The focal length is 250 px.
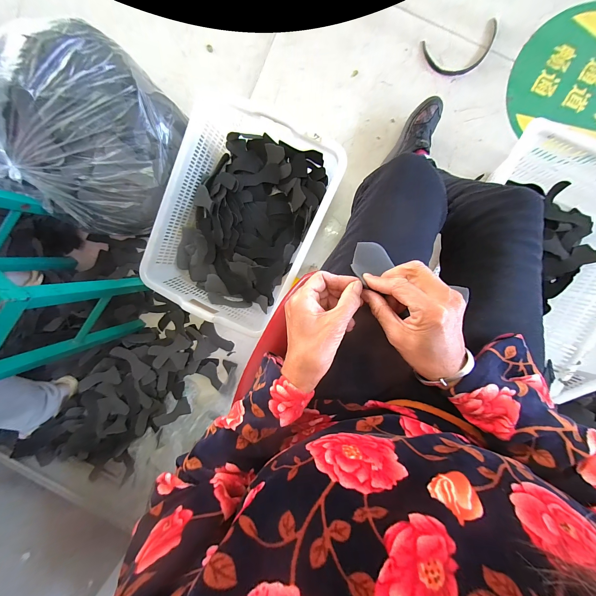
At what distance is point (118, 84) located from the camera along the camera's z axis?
0.584 m

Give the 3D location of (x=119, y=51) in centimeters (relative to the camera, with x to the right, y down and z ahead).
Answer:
(-42.6, -58.8, 60.7)

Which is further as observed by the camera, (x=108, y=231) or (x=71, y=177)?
(x=108, y=231)

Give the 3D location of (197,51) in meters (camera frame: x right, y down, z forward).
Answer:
(-0.299, -0.735, 0.758)

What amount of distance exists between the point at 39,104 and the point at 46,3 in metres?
0.593

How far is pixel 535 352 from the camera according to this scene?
1.055 ft

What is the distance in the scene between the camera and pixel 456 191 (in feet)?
1.376

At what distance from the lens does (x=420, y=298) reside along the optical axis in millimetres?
231

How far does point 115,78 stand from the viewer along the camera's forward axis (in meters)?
0.577

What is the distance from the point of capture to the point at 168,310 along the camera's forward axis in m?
0.889

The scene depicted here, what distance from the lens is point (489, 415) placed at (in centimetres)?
24.0

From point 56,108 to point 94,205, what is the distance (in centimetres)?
20.2

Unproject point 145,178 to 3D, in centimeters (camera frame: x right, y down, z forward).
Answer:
(-40.3, -31.5, 67.1)

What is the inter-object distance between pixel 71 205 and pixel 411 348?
0.860 metres

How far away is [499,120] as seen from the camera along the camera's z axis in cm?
69.5

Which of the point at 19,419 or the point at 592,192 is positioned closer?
the point at 592,192

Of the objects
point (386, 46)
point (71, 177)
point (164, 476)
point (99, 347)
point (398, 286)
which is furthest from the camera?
point (99, 347)

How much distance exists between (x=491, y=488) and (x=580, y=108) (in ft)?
3.329

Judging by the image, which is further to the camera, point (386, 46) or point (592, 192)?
point (386, 46)

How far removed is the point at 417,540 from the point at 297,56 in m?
1.016

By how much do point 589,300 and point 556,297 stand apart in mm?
72

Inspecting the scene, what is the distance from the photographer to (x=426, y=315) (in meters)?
0.225

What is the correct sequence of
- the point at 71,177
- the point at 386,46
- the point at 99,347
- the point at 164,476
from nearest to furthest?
the point at 164,476 < the point at 71,177 < the point at 386,46 < the point at 99,347
